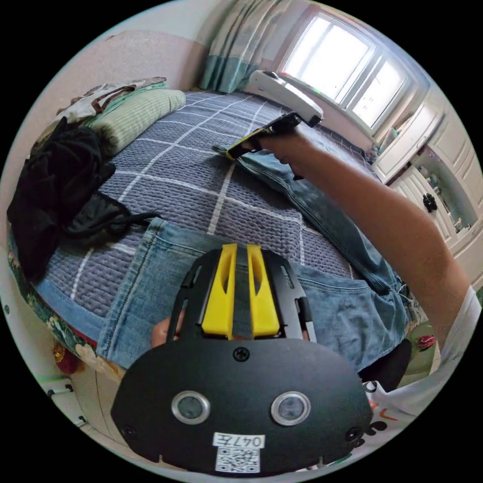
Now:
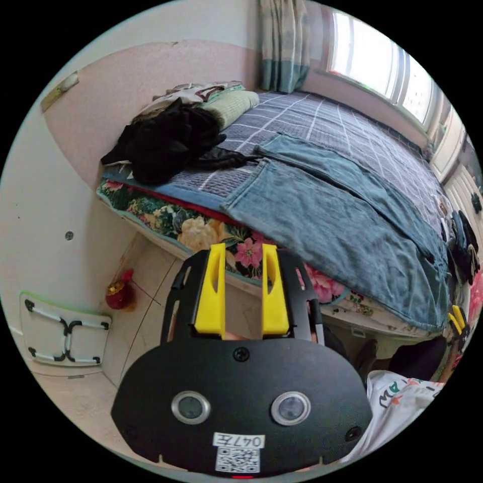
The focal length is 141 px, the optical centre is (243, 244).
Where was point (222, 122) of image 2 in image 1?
[114, 142]
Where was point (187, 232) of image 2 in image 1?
[86, 359]
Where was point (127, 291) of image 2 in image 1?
[69, 355]
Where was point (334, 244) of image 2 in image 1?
hidden
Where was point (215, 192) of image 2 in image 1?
[89, 308]
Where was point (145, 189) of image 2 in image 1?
out of view
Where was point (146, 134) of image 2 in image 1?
out of view
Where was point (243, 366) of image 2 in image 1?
on the gripper
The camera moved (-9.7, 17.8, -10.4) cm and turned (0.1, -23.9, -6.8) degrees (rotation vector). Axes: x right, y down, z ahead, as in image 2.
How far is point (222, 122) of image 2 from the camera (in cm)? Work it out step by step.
Same point in image 1: (114, 142)
Lens distortion: too large to triangulate
Depth ≈ 40.3 cm
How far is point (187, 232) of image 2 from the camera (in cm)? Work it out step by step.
Same point in image 1: (86, 359)
Lens distortion: too large to triangulate
Depth ≈ 27.9 cm
